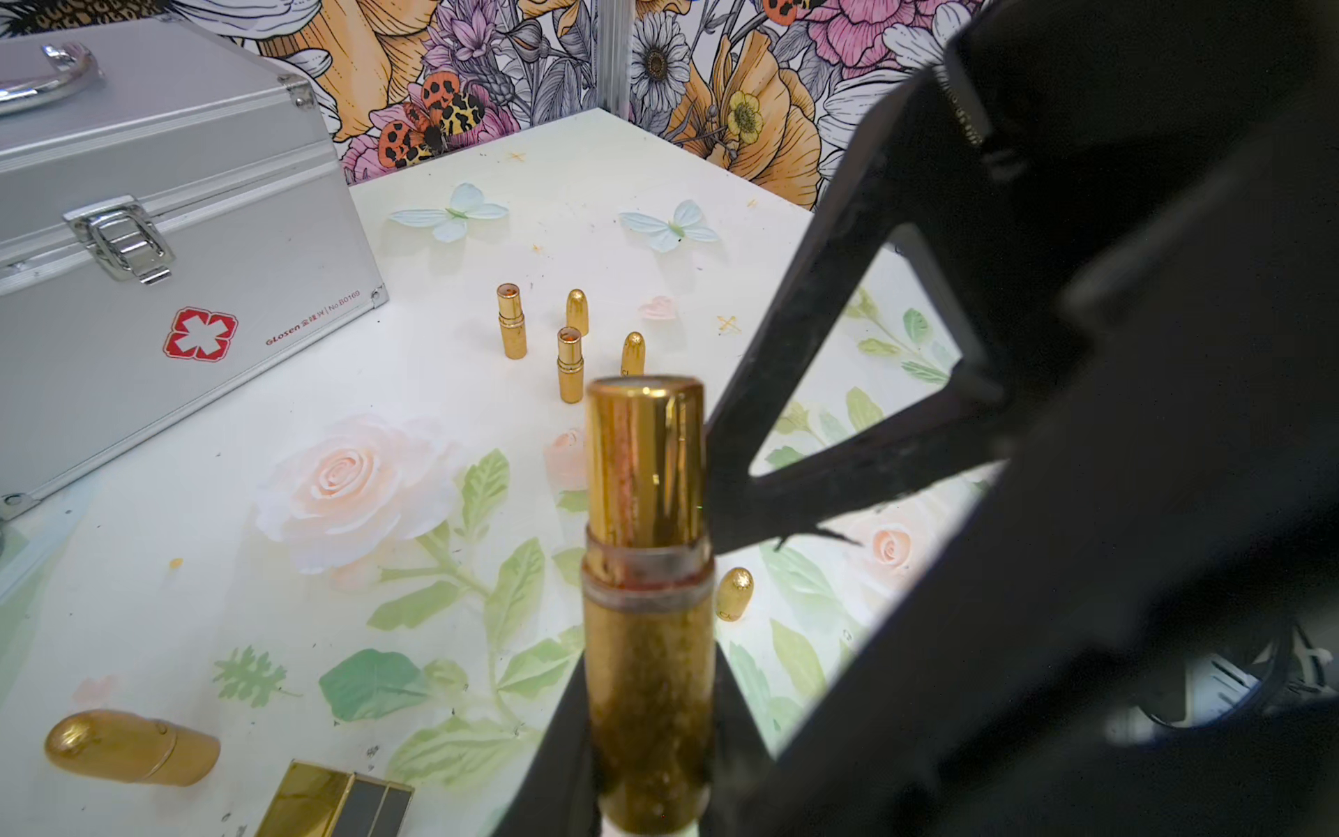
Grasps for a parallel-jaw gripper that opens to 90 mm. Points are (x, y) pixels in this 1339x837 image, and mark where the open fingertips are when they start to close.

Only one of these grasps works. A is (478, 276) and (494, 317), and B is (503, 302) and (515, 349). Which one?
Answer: B

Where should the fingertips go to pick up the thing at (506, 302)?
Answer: [[477, 324], [547, 323]]

